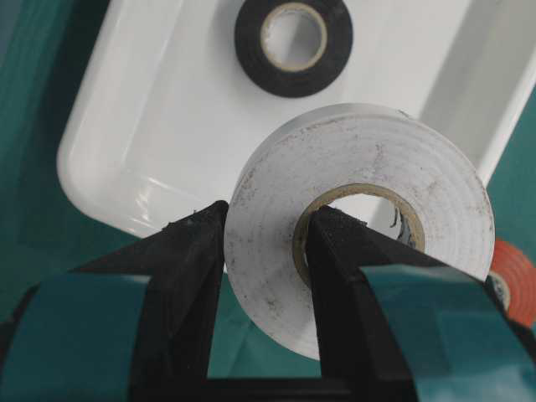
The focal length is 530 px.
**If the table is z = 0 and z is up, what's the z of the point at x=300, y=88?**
2.0 centimeters.

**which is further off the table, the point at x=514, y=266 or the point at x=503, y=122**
The point at x=503, y=122.

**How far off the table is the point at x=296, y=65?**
2.0 centimeters.

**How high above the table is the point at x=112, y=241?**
0.0 centimeters.

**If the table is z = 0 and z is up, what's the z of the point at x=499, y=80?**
2.3 centimeters.

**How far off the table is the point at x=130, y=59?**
1.9 centimeters.

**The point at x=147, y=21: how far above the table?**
1.6 centimeters.

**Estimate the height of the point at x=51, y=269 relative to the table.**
0.0 centimeters.

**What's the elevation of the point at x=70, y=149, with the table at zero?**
4.2 centimeters.

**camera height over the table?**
33.1 centimeters.

